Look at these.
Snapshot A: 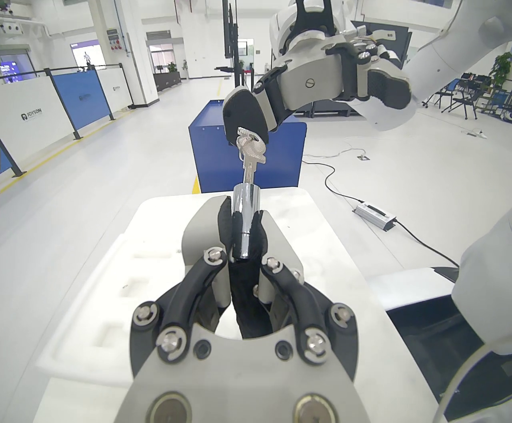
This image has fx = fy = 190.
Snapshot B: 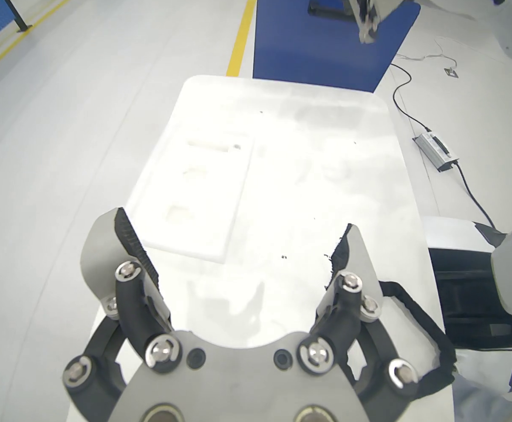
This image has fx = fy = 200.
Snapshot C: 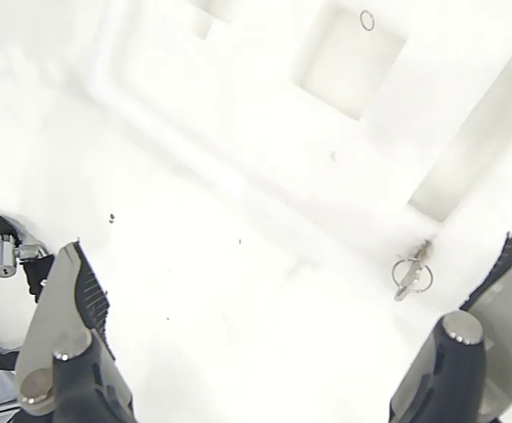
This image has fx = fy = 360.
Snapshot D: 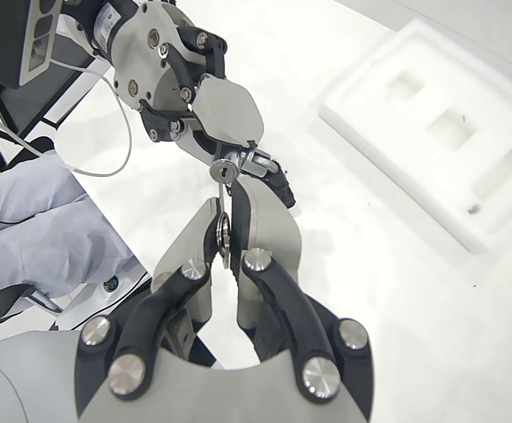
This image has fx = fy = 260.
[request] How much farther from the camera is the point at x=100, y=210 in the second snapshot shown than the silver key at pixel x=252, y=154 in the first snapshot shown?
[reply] 0.86 m.
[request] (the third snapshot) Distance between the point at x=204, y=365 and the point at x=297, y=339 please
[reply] About 0.10 m.
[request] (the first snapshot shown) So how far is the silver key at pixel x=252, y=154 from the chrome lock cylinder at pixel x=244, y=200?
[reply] About 0.04 m.
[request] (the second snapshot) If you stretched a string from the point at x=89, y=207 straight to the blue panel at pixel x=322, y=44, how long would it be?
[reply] About 1.25 m.
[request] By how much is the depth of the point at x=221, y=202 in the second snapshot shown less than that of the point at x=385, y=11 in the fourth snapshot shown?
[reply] 0.71 m.
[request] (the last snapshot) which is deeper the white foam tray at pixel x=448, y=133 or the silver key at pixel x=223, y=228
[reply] The white foam tray.
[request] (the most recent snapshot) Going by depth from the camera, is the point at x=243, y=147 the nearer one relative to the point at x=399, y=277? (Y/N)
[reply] Y.
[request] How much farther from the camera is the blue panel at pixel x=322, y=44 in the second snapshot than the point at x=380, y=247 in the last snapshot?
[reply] 0.17 m.
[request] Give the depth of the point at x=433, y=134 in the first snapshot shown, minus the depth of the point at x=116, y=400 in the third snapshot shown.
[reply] 3.00 m.
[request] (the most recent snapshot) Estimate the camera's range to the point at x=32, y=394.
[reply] About 0.29 m.
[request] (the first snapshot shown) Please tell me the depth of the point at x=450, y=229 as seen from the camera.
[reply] About 1.38 m.
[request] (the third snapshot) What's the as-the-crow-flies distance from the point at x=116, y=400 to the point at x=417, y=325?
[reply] About 0.21 m.
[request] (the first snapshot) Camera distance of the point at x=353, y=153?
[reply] About 2.52 m.
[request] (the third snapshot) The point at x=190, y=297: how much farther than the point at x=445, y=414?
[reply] About 0.26 m.
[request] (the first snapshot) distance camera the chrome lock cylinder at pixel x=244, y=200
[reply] About 0.12 m.
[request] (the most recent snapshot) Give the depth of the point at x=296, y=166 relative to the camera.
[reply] About 0.44 m.
